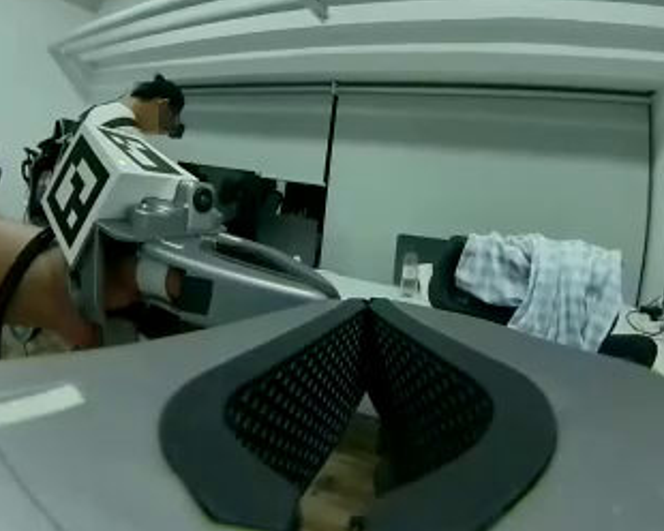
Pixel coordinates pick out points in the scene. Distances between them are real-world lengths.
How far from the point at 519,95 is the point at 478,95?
0.209 meters

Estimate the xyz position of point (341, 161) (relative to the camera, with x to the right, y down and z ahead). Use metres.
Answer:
(0.047, -0.571, 1.747)

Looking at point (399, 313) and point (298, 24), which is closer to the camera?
point (399, 313)

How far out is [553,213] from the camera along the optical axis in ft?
4.482

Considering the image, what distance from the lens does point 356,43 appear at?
1.379 metres

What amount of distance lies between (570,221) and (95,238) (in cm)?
174.7

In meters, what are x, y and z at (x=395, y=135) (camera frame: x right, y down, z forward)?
(0.332, -0.673, 1.592)

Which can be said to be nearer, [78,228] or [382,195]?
[78,228]

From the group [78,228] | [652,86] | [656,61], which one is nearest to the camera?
[78,228]

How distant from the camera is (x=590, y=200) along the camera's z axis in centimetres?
127.7

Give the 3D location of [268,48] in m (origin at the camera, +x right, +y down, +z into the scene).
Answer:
(-0.406, -1.210, 1.567)

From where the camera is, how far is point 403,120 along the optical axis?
1552 mm

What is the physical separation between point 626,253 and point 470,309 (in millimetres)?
1379

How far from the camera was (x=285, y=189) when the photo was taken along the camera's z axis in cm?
190.1

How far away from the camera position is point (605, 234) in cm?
128.6

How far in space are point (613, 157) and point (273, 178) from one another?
6.144 feet

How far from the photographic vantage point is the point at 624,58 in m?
0.883

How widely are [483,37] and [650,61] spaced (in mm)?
824

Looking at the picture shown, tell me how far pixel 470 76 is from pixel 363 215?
3.039 feet

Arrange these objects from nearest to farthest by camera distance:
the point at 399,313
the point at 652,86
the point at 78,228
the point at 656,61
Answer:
the point at 399,313 < the point at 78,228 < the point at 656,61 < the point at 652,86

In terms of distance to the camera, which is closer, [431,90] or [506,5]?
[506,5]

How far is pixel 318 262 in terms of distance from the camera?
1.891m

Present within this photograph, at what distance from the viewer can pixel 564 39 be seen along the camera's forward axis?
3.160ft
